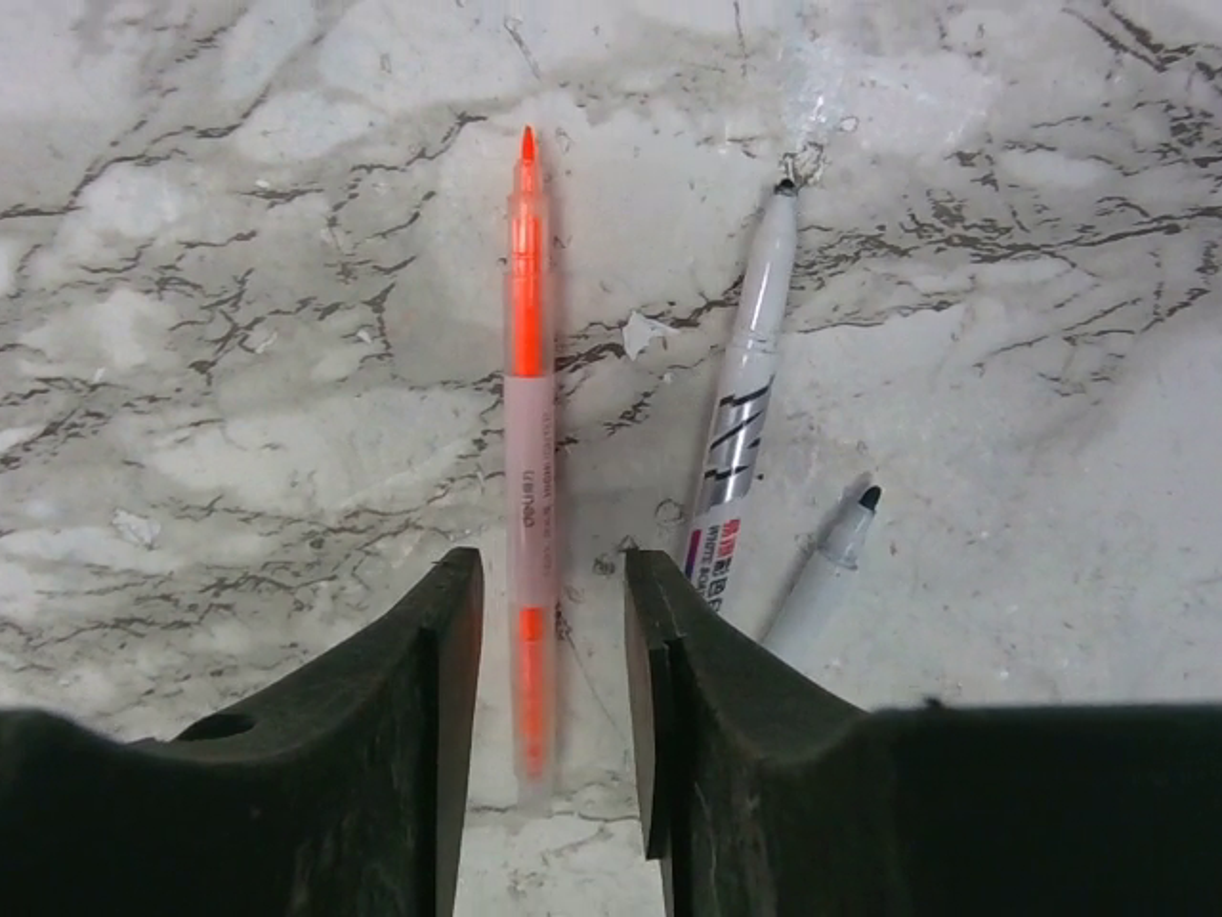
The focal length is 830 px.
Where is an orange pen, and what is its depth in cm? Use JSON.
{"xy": [529, 373], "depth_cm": 16.1}
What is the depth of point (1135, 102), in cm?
14.3
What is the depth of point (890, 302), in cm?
15.7
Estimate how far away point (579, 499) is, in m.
0.174
